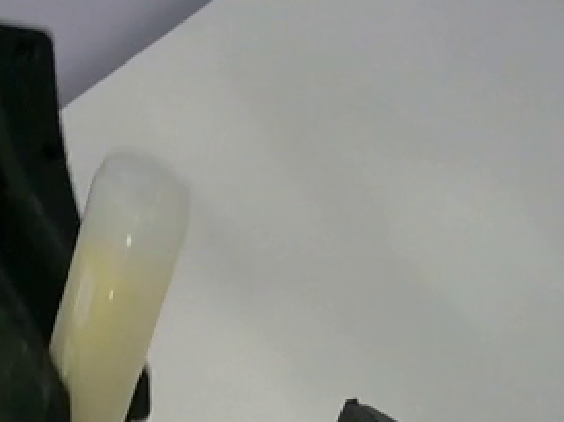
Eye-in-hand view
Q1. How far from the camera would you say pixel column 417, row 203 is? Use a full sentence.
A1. From where the picture was taken, pixel column 417, row 203 is about 51.3 cm away.

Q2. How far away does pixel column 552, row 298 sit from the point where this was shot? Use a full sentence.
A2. Seen from the camera, pixel column 552, row 298 lies at a depth of 44.7 cm.

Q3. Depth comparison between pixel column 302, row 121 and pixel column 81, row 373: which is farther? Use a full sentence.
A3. Of pixel column 302, row 121 and pixel column 81, row 373, the one with the larger depth is pixel column 302, row 121.

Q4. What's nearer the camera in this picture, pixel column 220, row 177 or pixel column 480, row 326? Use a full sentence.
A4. Of pixel column 220, row 177 and pixel column 480, row 326, the lower depth value goes to pixel column 480, row 326.

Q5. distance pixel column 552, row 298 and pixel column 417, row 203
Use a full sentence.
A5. distance from pixel column 552, row 298 to pixel column 417, row 203 is roughly 10.2 cm

